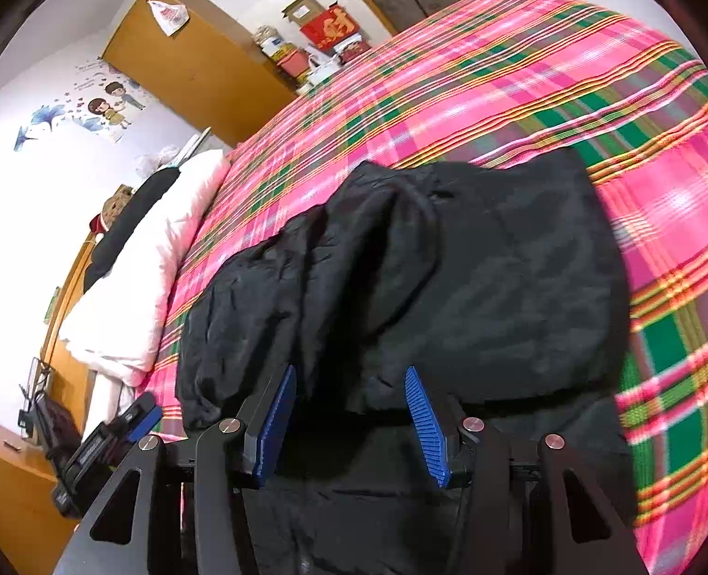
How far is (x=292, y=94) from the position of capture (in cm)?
180.7

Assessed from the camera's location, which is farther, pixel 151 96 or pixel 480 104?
pixel 151 96

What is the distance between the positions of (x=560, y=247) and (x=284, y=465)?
10.50 inches

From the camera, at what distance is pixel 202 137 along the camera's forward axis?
132.2 centimetres

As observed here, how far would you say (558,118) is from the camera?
0.716 feet

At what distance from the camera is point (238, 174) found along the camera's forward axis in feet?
2.898

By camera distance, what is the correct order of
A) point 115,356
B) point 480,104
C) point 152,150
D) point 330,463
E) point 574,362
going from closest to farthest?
point 574,362
point 330,463
point 480,104
point 115,356
point 152,150

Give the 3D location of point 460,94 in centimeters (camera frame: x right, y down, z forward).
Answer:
(16.6, -30.1, 34.5)

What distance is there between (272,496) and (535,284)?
0.264 m

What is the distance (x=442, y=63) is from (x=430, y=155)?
326 millimetres

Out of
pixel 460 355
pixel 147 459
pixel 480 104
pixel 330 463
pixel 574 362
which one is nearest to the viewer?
pixel 147 459

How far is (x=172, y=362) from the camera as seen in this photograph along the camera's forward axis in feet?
1.793

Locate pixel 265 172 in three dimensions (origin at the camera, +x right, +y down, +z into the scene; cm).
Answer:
(-23.2, -30.5, 68.4)

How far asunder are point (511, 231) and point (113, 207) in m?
1.527

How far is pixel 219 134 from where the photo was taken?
195.3 cm

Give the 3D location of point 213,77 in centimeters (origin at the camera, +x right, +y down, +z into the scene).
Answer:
(-104.3, -161.1, 151.2)

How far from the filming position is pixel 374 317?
167 millimetres

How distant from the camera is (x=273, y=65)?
1.673m

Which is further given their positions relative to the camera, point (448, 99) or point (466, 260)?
point (448, 99)

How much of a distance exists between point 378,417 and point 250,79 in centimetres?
232.3

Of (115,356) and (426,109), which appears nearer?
(426,109)

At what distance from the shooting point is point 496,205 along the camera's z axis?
0.506 ft

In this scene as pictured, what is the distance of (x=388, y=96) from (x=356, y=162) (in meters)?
0.213
